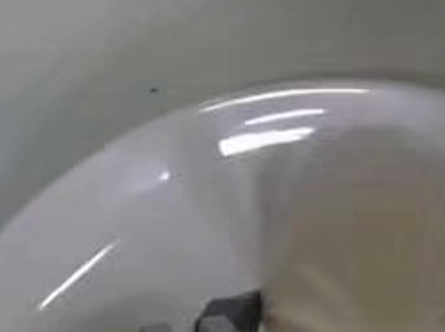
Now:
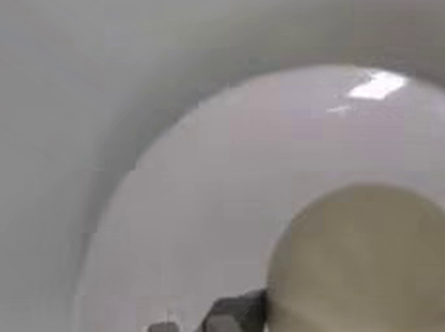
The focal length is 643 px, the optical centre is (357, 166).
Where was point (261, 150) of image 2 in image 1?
[169, 244]
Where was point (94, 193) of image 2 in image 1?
out of view
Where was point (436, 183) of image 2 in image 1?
out of view
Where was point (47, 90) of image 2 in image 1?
out of view
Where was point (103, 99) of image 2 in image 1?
out of view
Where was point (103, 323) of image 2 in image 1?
out of view
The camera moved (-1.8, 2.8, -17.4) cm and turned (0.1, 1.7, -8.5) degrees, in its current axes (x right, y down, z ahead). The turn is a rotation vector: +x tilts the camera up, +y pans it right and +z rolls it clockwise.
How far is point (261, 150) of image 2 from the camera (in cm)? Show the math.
Same point in image 1: (169, 244)
Lens distortion: small
Corrected for the turn = (169, 244) rotated by (-0.1, -1.7, 8.5) degrees = (138, 216)
Shift in x = 138 - 261 = -123 px
Pixels from centre = 138 - 357 = -219 px
Depth = (focal length * move right - pixels from centre * move ahead) / shift = (643 * (-1.8) - (-219) * (-17.4)) / (-123) = (-1157.4 - 3810.6) / (-123) = -4968 / (-123) = 40.4 cm
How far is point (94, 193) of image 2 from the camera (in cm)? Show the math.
Same point in image 1: out of view, so can't triangulate
Depth ≈ 40.2 cm
